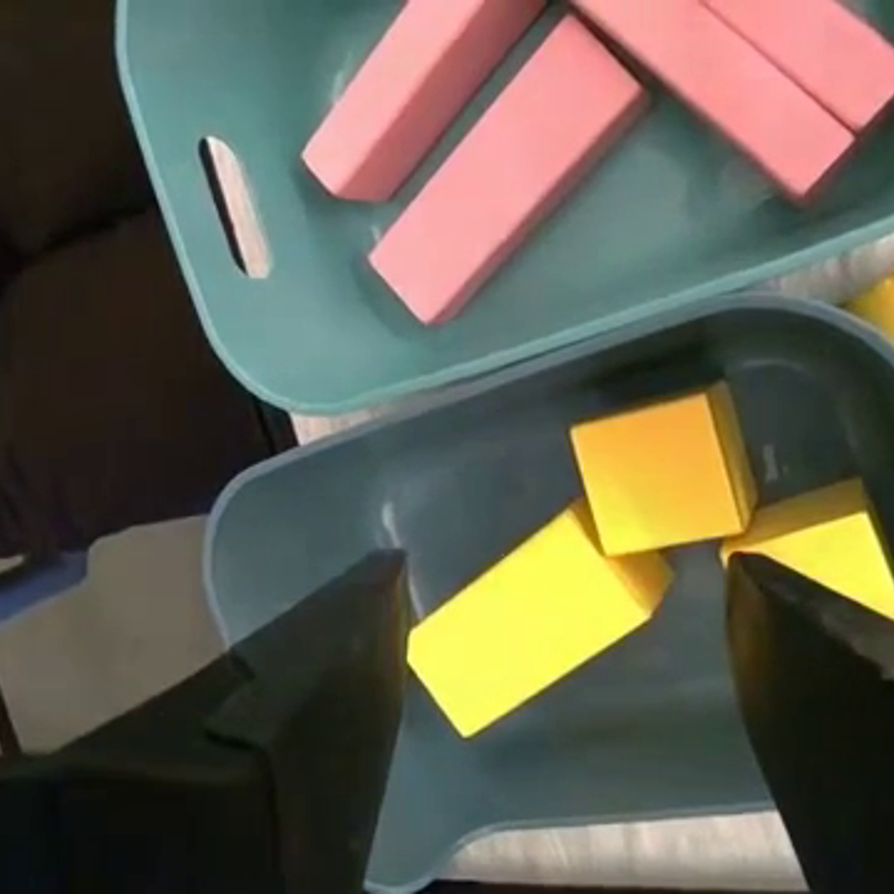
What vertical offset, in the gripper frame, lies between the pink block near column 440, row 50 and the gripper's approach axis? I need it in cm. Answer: up by 7
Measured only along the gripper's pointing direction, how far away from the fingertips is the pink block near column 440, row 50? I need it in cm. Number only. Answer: 10
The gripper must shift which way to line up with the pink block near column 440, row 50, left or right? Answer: left
